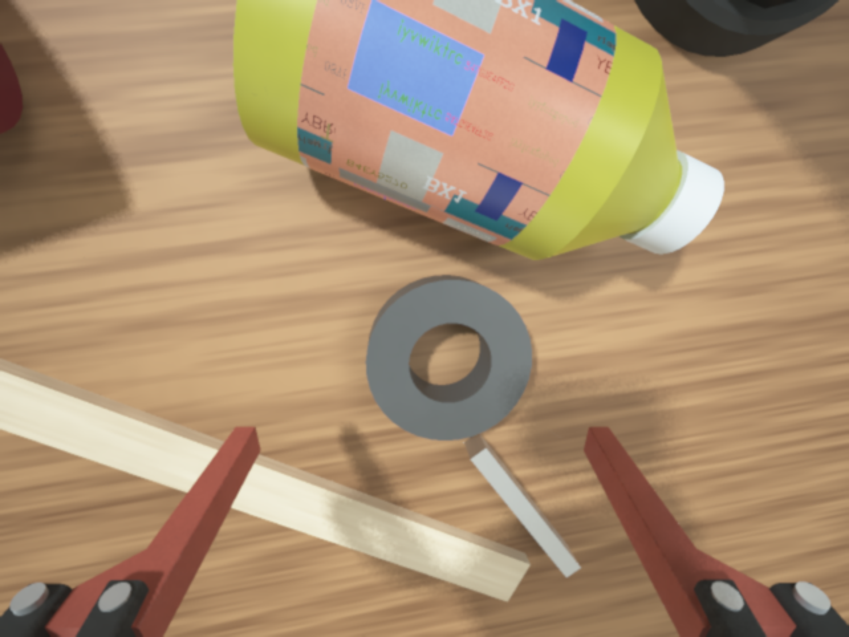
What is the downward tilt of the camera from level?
77°.

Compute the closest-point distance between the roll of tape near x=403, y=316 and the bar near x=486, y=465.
0.011 m.

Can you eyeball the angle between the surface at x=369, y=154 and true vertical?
37°.

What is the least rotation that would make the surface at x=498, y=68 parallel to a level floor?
3°.

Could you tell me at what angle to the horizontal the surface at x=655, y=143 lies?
37°.

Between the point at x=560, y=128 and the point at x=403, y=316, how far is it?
0.078 m.

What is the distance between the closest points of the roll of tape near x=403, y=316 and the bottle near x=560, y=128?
0.016 m.

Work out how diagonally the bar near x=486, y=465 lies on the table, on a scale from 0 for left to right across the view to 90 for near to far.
54°.

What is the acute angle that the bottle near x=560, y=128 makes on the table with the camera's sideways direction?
21°.

